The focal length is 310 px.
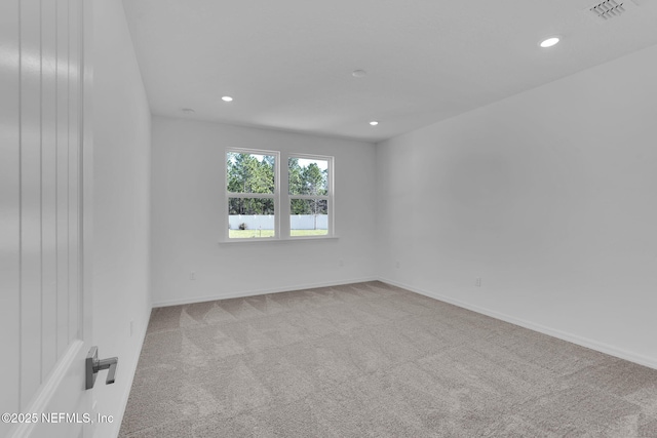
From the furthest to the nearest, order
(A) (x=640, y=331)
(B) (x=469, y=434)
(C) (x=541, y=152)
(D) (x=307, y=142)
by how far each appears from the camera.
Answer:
(D) (x=307, y=142), (C) (x=541, y=152), (A) (x=640, y=331), (B) (x=469, y=434)

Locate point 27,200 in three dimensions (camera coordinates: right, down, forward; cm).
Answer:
(-44, -3, 46)

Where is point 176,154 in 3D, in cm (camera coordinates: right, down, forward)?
(-205, -87, 423)

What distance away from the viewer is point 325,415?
6.31 feet

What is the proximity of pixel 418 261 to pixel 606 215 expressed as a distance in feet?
7.95

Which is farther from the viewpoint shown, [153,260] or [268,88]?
[153,260]

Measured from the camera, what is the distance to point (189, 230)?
4.33 meters

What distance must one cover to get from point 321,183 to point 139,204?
10.1 ft

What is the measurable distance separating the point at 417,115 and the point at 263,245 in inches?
114

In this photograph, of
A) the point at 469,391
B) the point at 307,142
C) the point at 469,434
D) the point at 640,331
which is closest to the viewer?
the point at 469,434

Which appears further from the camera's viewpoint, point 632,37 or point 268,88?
point 268,88

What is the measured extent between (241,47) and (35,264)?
2.45 m

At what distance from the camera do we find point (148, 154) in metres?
3.63

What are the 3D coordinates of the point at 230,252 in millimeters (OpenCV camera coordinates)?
(-1432, 495, 4598)

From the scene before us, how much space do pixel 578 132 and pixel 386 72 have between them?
188 cm

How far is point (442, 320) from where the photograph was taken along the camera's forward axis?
11.8 ft

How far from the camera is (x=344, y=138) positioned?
17.8 ft

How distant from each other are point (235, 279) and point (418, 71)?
11.8 feet

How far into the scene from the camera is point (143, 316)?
3.04 meters

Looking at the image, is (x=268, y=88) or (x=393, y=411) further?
(x=268, y=88)

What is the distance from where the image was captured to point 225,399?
82.1 inches

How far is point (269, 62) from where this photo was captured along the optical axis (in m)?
2.70

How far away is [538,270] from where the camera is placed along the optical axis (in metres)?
3.27
